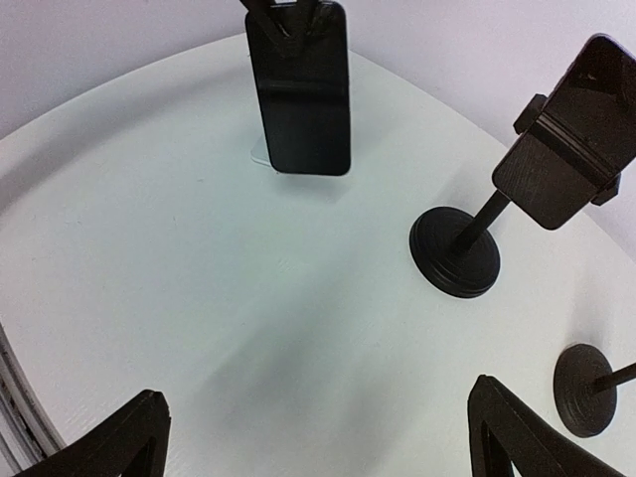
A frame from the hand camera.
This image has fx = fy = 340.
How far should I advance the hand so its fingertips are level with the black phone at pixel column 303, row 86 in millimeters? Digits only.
208

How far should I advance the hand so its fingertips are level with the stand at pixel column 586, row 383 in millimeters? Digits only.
108

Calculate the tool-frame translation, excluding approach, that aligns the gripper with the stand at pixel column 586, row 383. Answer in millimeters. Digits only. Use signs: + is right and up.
(309, -176)

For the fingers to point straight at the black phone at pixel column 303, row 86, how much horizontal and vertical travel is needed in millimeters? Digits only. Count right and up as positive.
(-3, 84)

